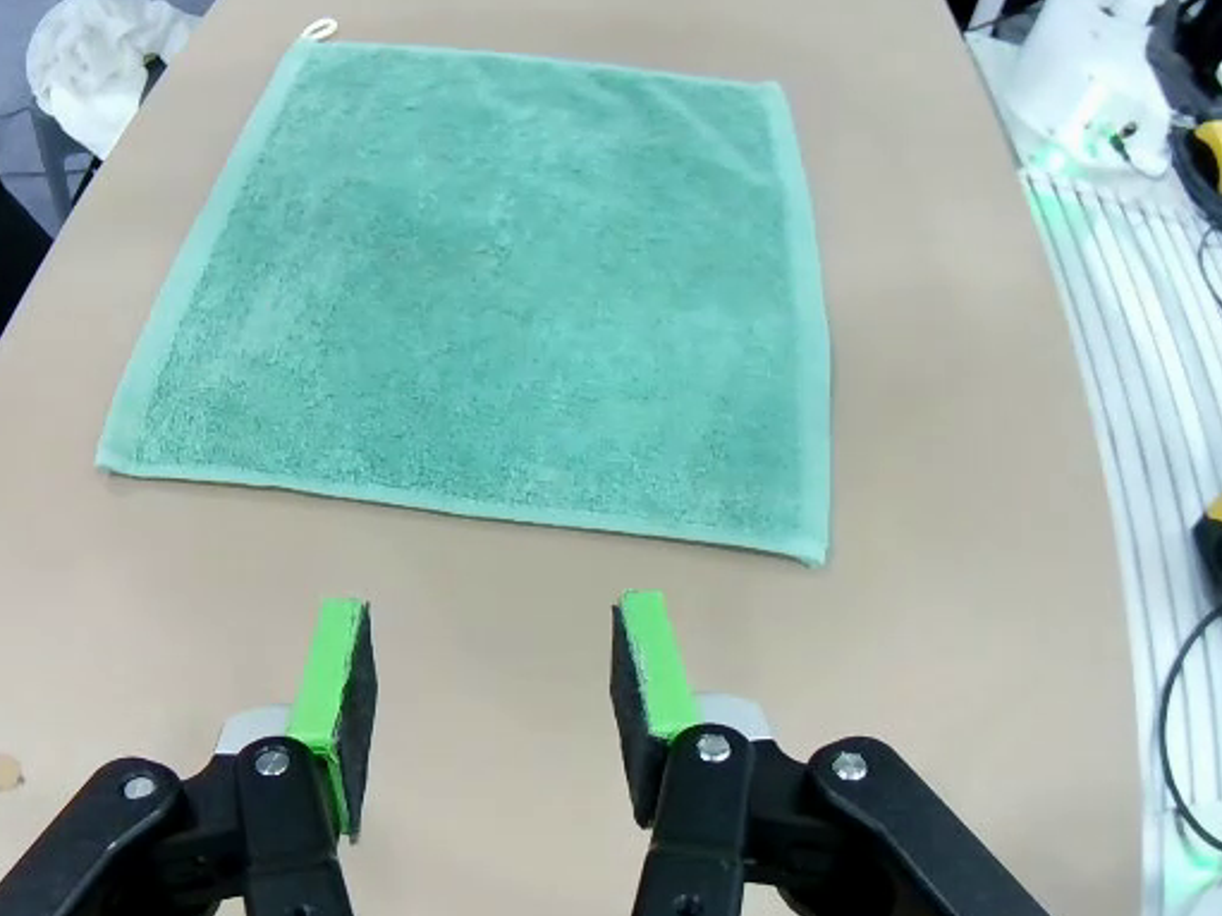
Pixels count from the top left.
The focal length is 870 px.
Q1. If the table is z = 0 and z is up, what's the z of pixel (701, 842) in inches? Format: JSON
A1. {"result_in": 9.3}

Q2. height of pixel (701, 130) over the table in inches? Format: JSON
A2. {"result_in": 0.0}

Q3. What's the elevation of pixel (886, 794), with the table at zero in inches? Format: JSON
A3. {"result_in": 9.2}

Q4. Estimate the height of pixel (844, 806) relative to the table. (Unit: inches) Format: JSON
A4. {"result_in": 9.2}

